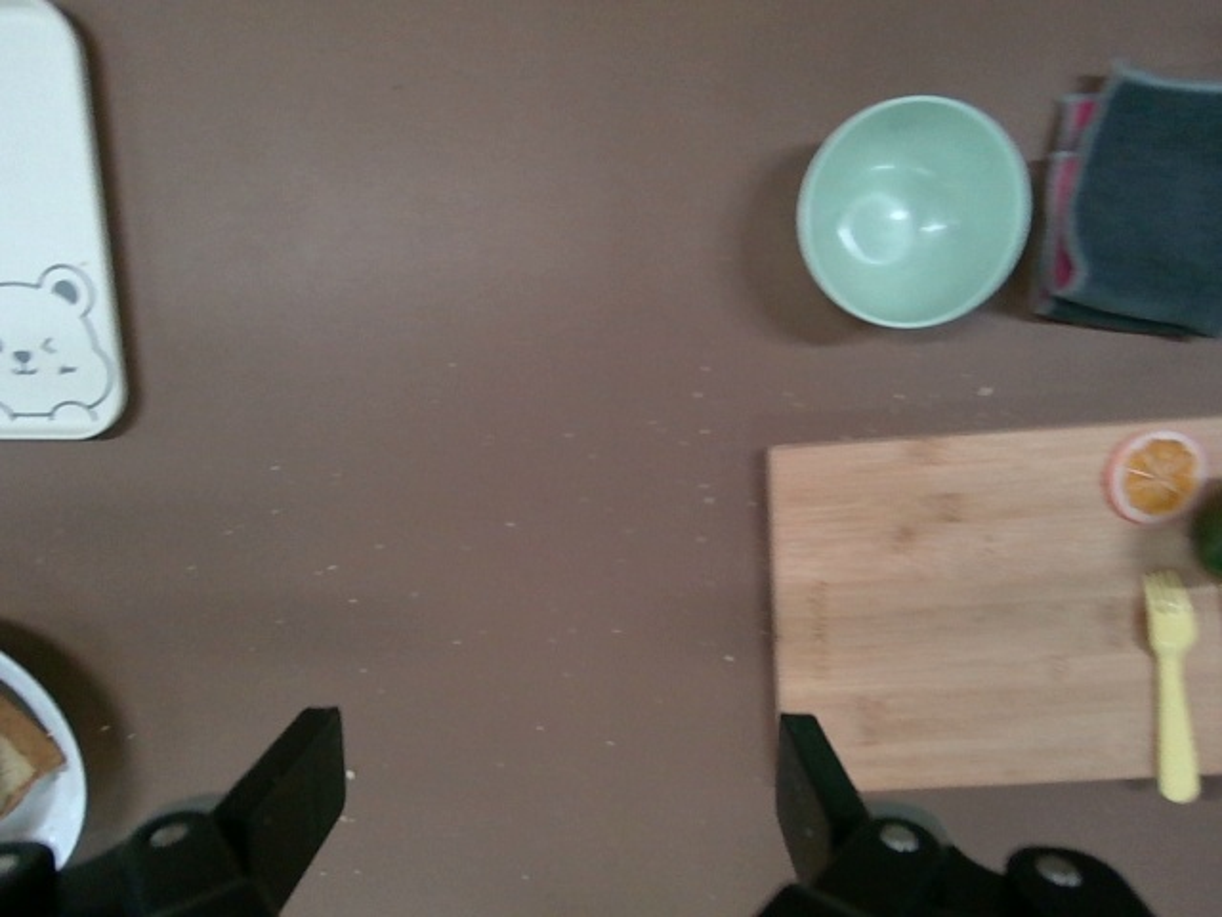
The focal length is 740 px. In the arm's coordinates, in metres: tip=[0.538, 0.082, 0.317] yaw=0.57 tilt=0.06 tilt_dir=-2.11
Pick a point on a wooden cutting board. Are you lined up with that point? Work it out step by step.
Wooden cutting board: at (957, 574)
Where the gripper would land: (621, 482)
Gap right in the image ≈ 0.213 m
Gap up in the image ≈ -0.058 m
Image right, in the arm's axes = (cos(yaw), sin(yaw)) = (cos(0.57), sin(0.57)) = (0.842, 0.540)
Image up, in the arm's axes = (-sin(yaw), cos(yaw)) = (-0.540, 0.842)
Move = gap right * image right + gap up * image up = 0.213 * (0.842, 0.540) + (-0.058) * (-0.540, 0.842) = (0.211, 0.066) m
Target = tip + move = (0.538, 0.082) + (0.211, 0.066) = (0.749, 0.148) m
Distance to move = sqrt(0.211^2 + 0.066^2) = 0.221 m
Lined up (within 0.02 m)? 0.221 >= 0.02, so no
